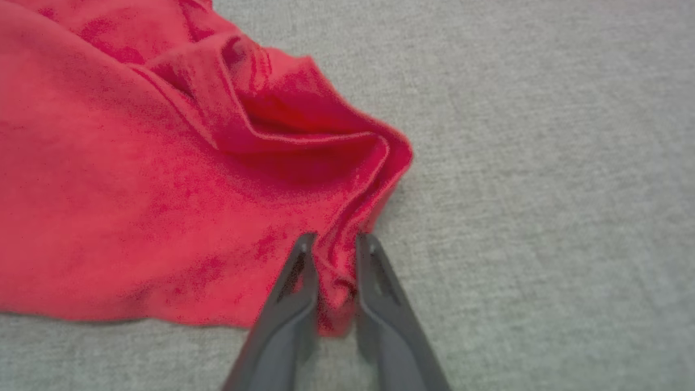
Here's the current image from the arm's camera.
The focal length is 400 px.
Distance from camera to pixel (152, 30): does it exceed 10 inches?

No

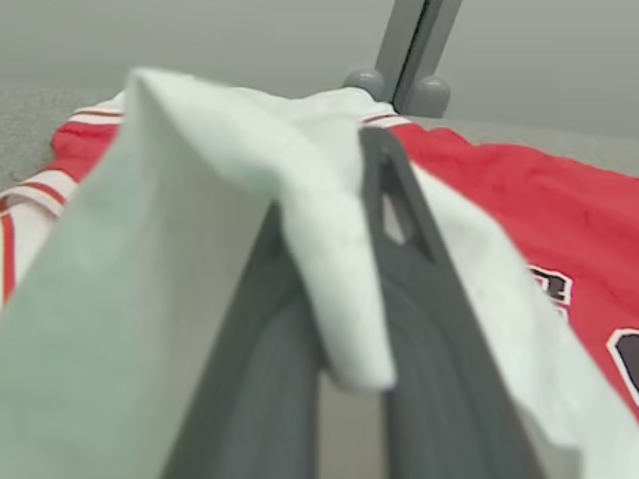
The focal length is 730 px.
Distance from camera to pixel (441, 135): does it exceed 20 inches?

No

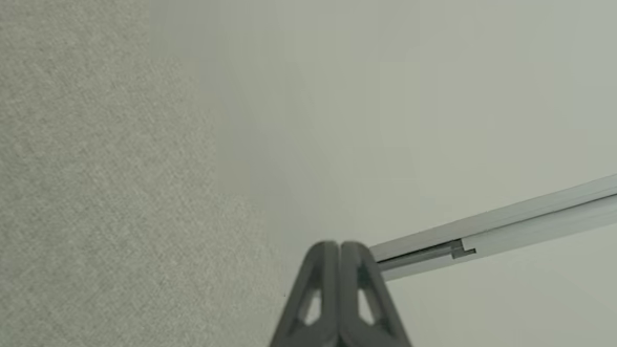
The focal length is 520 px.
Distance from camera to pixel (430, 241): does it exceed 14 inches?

Yes

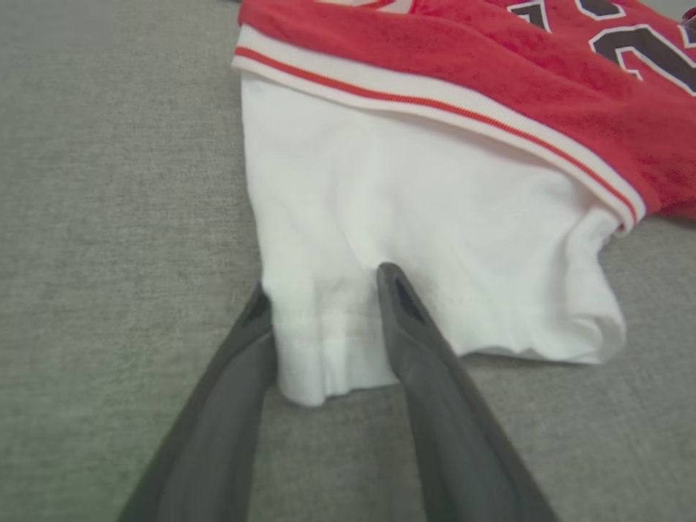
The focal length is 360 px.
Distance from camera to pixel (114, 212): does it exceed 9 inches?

No

